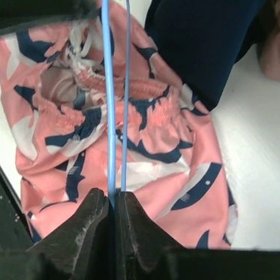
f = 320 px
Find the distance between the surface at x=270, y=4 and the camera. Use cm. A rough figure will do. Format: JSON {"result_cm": 36}
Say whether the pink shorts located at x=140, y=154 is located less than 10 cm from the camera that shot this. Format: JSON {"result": false}
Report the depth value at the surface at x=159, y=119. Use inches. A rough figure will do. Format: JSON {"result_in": 13}
